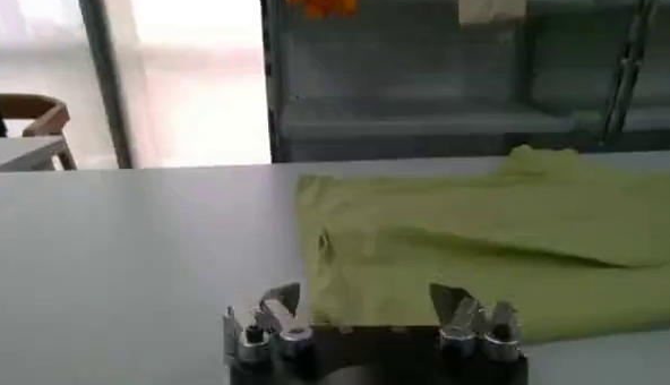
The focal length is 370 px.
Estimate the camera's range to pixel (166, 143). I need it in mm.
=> approximately 1636 mm
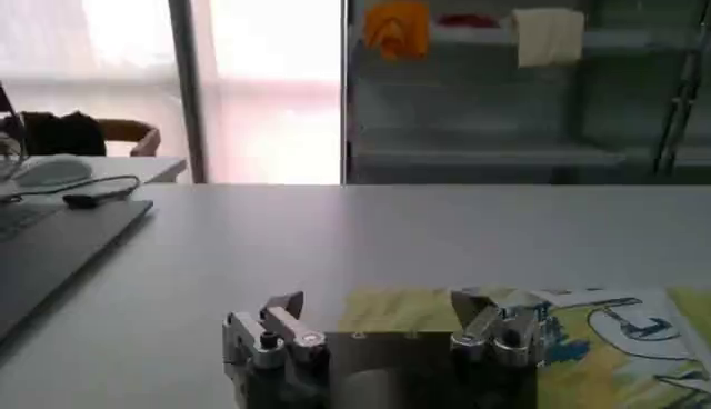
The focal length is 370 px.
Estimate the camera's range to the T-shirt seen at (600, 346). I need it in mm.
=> approximately 257 mm
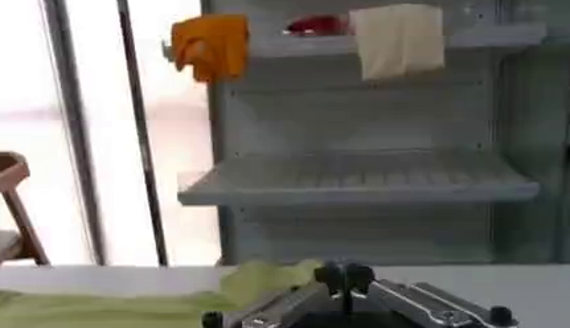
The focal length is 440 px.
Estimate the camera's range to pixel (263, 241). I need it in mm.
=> approximately 1533 mm
